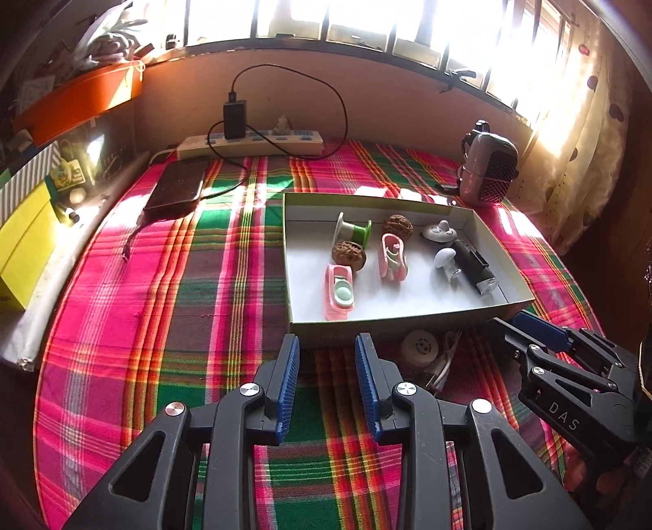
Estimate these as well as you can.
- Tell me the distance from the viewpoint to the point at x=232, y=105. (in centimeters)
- Approximately 32.0 cm.
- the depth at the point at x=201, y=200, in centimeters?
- Close to 27.2 cm.
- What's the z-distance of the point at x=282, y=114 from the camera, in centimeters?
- Depth: 43.2 cm.
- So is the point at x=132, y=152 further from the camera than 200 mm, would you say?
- yes
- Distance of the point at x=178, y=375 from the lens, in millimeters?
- It's roughly 142 mm from the lens.
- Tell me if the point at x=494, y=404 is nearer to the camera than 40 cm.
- yes
